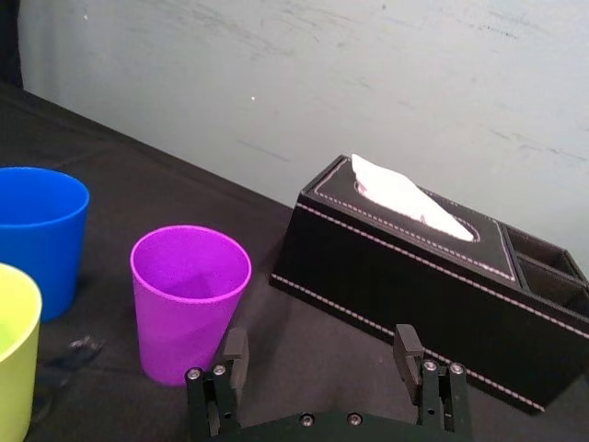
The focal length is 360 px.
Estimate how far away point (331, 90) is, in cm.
62.7
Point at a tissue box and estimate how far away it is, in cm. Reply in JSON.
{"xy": [495, 304], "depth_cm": 25.6}
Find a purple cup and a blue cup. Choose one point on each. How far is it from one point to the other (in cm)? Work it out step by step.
Purple cup: at (190, 271), depth ≈ 23.4 cm
Blue cup: at (43, 203), depth ≈ 23.5 cm
Offset in the image plane ≈ 10.7 cm
Depth offset = 23.5 - 23.4 = 0.1 cm
Distance = √(offset in the image plane² + depth offset²) = √(10.7² + 0.1²) = 10.7 cm
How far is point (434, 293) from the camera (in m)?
0.270
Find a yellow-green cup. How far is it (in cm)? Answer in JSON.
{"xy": [19, 290], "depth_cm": 15.5}
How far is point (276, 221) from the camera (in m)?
0.414
